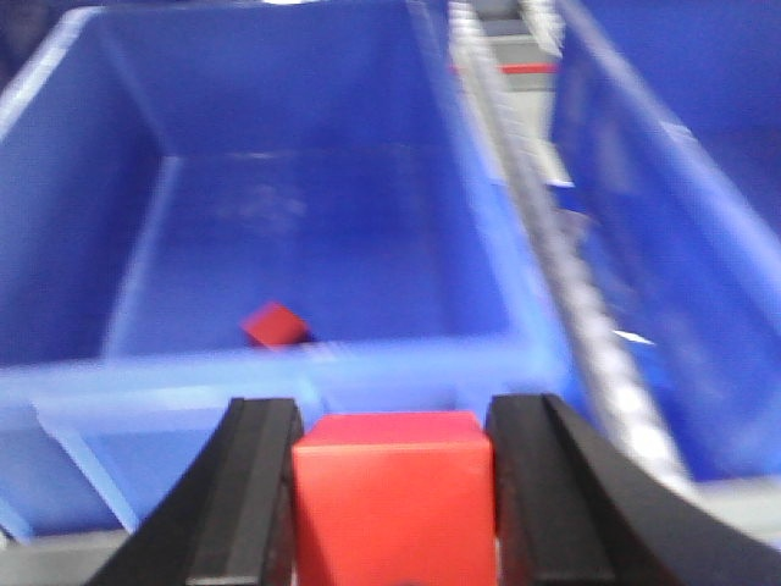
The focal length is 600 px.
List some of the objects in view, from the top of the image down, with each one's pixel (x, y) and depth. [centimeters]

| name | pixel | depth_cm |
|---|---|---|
| blue plastic bin | [204, 206] | 64.3 |
| blue plastic bin | [748, 337] | 36.1 |

